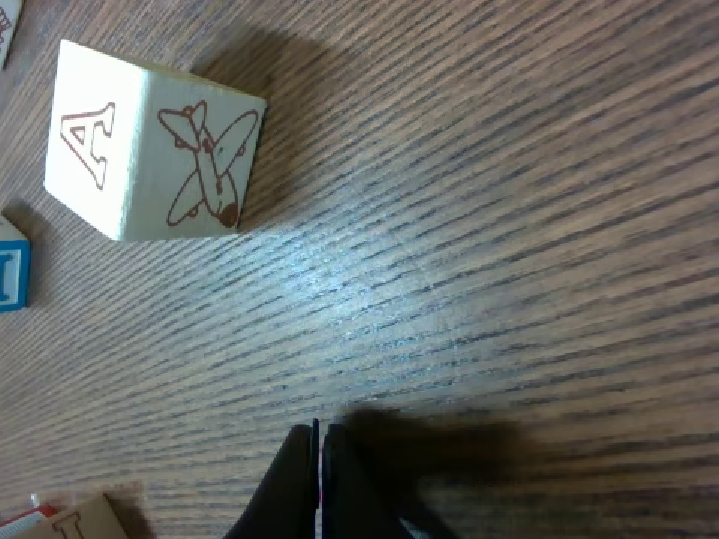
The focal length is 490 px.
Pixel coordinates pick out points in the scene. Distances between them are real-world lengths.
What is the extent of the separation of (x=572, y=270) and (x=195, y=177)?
0.066 meters

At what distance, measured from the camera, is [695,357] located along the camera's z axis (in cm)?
6.4

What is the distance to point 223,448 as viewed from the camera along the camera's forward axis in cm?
11.7

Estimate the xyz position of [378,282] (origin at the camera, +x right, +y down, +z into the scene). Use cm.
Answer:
(0.3, 0.2, 8.8)

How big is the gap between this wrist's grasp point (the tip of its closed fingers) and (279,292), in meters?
0.032

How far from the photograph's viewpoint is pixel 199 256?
0.115 meters

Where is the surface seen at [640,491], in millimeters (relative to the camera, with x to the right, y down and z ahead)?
(38, 30, 69)

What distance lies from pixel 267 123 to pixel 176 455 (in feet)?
0.301

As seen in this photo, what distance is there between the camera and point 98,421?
0.495 ft

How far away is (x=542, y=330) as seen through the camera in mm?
74

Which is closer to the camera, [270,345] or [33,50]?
[270,345]

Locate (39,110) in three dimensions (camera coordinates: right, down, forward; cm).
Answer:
(-10.7, -5.3, 15.3)

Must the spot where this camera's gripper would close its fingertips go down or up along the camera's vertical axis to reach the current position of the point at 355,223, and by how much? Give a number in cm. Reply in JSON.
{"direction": "up", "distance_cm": 4.3}

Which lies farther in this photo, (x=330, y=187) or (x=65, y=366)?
(x=65, y=366)

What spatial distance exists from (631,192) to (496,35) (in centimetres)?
3.0

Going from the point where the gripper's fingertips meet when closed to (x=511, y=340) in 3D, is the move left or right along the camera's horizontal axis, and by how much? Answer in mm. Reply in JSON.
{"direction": "right", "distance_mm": 31}

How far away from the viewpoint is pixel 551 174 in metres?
0.071

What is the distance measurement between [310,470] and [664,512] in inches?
1.99

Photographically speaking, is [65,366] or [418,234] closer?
[418,234]

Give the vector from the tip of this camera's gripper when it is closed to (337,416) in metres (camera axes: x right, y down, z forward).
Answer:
(0.003, -0.005, 0.002)

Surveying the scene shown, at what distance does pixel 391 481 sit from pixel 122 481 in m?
0.101

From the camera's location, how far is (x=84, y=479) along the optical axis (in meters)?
0.160

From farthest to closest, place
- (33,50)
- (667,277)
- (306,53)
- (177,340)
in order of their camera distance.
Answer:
1. (33,50)
2. (177,340)
3. (306,53)
4. (667,277)

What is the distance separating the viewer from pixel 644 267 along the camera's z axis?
66 millimetres

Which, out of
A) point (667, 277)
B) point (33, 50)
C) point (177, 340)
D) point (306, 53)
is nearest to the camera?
point (667, 277)

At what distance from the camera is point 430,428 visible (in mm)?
86

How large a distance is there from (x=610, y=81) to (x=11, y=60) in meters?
0.189
